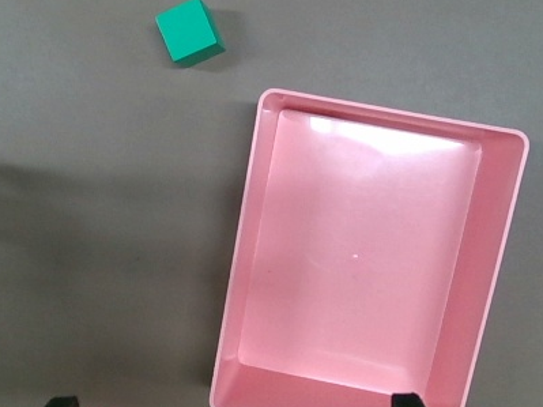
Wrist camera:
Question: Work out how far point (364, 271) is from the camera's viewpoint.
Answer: 584mm

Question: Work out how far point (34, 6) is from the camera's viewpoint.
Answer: 584mm

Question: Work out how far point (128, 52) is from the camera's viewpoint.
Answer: 580mm

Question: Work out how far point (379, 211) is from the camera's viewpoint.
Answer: 574mm

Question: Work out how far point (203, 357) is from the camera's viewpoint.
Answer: 617mm

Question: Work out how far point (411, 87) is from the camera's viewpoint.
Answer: 555mm

